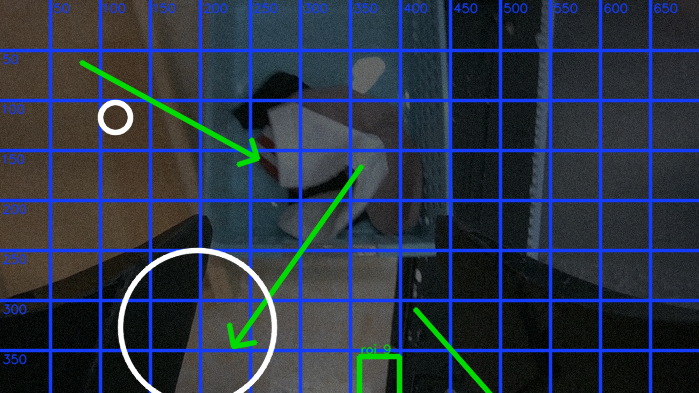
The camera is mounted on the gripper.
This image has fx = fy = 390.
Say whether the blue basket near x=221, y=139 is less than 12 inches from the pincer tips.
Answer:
Yep.
